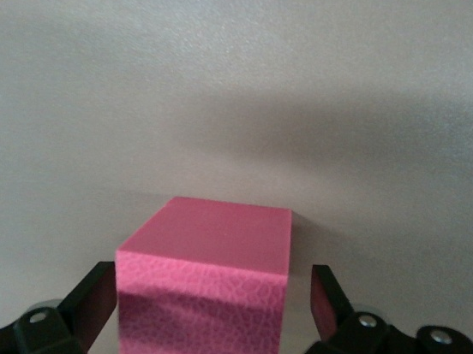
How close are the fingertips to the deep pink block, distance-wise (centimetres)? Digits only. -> 5.7
